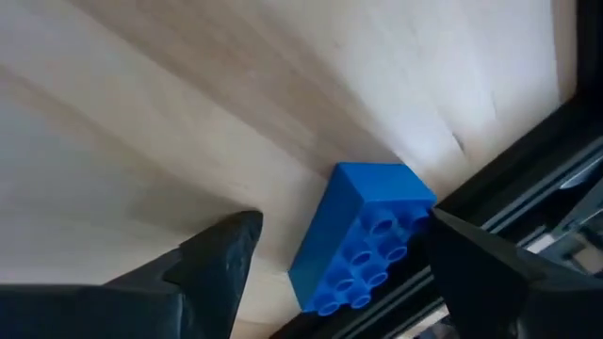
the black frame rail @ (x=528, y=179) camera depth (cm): 13.3
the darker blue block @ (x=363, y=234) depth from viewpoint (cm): 10.1
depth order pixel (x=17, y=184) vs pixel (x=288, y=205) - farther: pixel (x=288, y=205)
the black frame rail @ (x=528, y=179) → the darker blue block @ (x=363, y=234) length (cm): 8.7
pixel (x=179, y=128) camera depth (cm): 7.5
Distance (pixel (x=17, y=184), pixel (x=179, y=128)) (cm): 3.7
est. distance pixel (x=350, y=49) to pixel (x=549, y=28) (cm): 7.3
